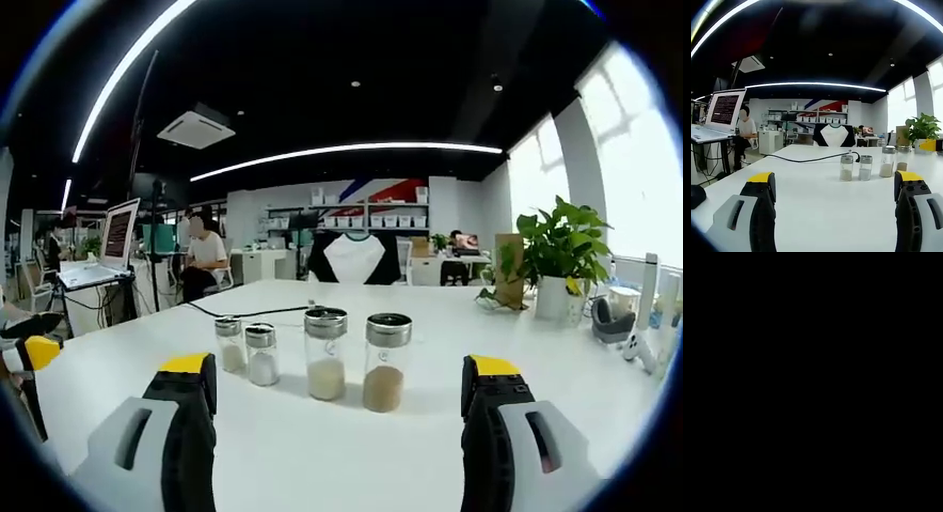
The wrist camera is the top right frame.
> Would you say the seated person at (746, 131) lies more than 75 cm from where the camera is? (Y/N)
Y.
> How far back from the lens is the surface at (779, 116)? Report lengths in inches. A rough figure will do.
Approx. 208 in.
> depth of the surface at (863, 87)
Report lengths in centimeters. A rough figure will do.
Approx. 360 cm.
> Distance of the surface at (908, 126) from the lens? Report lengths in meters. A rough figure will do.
Approx. 0.74 m.
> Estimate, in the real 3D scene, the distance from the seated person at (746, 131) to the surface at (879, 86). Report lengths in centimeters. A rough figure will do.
Approx. 436 cm.
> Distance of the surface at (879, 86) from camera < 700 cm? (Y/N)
Y.
